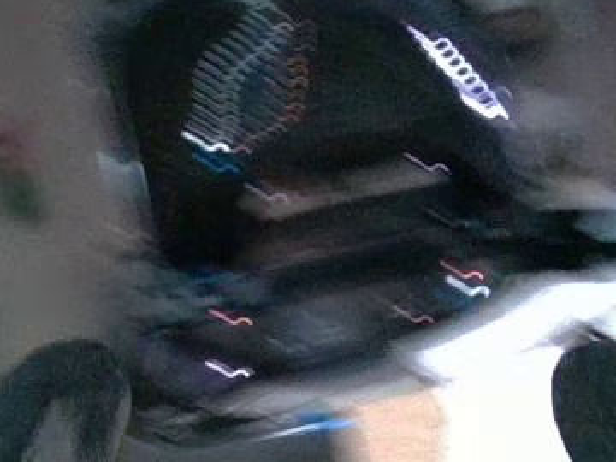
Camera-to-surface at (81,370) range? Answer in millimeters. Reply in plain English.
83 mm or so.
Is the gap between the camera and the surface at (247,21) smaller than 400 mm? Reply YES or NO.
NO
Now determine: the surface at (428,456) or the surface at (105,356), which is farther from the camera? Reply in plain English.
The surface at (428,456) lies farther out.
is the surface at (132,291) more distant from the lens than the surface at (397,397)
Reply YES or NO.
YES
